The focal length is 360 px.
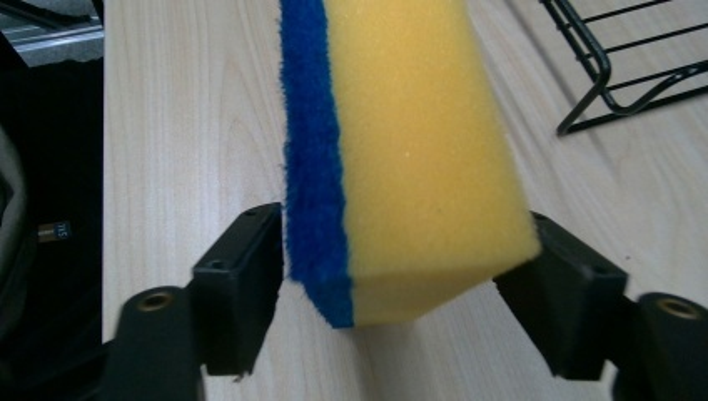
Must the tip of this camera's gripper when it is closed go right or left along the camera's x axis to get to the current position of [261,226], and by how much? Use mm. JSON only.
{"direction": "left", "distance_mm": 30}

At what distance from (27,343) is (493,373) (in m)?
0.28

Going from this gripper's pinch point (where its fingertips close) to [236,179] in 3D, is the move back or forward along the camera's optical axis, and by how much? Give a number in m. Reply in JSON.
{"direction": "forward", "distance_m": 0.064}

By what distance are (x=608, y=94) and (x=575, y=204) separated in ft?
0.16

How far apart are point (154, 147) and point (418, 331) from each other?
0.15 meters

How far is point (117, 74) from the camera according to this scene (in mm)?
202

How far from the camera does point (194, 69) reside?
0.20 meters

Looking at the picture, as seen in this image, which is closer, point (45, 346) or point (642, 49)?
point (642, 49)

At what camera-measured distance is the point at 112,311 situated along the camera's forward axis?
154 mm

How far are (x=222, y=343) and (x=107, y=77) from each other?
0.650ft

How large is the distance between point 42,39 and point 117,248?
146.2cm

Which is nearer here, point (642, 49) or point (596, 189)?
point (596, 189)

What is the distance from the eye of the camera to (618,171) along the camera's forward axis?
0.17m

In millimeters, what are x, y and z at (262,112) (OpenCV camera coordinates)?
(-47, -46, 190)

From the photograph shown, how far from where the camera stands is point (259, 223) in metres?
0.08

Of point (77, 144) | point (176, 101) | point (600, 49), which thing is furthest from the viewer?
point (77, 144)

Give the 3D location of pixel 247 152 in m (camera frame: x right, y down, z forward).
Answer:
(-0.053, -0.024, 0.181)

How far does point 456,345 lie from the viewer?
5.75 inches

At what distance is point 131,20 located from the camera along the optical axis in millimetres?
217

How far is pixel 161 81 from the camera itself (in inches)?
7.86

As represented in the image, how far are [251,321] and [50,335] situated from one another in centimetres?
24.9

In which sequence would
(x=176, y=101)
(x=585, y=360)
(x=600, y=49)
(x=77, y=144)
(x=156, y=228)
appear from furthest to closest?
(x=77, y=144) > (x=176, y=101) > (x=156, y=228) > (x=600, y=49) > (x=585, y=360)

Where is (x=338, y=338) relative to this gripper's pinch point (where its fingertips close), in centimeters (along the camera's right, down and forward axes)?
(-1.5, 5.0, 3.6)

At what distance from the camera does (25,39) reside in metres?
1.18

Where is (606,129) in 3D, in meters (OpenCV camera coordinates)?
(0.127, -0.035, 0.180)

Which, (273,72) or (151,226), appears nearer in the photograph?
(151,226)

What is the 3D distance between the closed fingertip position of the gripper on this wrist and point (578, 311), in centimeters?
5.8
